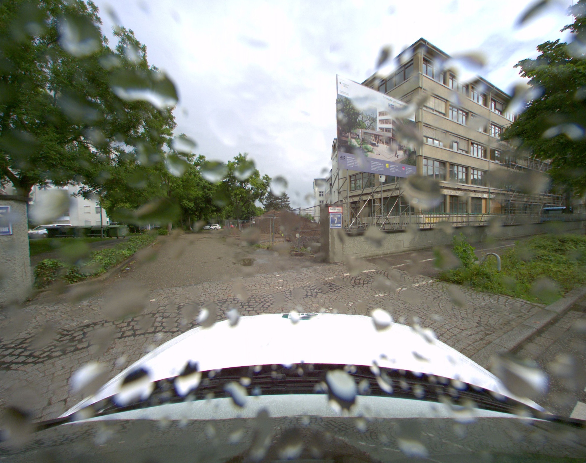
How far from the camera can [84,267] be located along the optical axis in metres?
5.04

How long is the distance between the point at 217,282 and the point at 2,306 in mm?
3544

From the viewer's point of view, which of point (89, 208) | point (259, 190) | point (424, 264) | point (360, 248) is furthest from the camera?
point (89, 208)

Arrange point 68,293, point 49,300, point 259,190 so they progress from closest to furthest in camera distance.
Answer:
1. point 49,300
2. point 68,293
3. point 259,190

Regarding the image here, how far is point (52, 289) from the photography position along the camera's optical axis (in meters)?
4.37

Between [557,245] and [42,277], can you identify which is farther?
[557,245]

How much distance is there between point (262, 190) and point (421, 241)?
24.7 meters

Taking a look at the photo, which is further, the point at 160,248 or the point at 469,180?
the point at 469,180

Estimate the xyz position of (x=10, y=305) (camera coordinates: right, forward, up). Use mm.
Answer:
(-5066, 3868, -1312)

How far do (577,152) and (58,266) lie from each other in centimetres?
1804

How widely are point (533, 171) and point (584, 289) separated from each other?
185ft

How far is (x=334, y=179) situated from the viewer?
30.4ft

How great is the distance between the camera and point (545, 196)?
46.8 m

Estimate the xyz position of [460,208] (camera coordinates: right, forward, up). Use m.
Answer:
(22.23, 29.91, 2.92)

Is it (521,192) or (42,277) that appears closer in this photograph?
(42,277)

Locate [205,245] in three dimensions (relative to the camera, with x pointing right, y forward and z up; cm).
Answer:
(-621, 1483, -105)

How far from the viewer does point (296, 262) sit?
7447 mm

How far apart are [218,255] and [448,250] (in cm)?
836

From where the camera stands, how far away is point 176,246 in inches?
573

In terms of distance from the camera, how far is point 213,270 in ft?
21.2

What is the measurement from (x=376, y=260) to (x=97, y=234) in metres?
28.1

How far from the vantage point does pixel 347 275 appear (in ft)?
19.1

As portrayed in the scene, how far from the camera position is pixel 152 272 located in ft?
20.4
